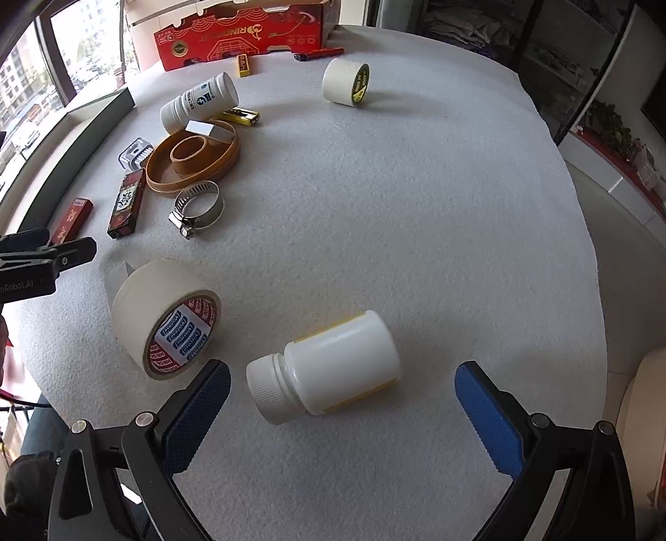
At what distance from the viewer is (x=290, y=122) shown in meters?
0.220

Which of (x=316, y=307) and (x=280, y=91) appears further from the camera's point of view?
(x=280, y=91)

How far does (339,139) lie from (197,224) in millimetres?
132

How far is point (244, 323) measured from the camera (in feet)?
0.462

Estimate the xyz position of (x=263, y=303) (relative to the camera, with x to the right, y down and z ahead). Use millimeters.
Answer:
(-39, 18, 146)

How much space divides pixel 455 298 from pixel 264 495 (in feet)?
0.513

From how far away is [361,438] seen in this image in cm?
11.6

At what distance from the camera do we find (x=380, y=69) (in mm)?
291

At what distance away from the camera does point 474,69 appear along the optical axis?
34.0cm

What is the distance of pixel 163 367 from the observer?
10.8 cm

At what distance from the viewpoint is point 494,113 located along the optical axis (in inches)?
10.42

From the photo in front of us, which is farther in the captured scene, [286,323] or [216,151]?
[216,151]

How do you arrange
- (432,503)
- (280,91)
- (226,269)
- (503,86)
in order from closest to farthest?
(432,503), (226,269), (280,91), (503,86)

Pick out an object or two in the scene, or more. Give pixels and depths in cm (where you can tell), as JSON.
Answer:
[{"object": "white bottle", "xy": [334, 370], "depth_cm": 10.1}, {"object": "big tape roll", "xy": [167, 318]}]

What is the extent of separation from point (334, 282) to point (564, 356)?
0.175 m

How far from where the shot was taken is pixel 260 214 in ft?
0.567

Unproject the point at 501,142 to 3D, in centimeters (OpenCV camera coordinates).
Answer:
(18.3, -14.4, 23.2)

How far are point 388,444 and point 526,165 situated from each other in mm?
291
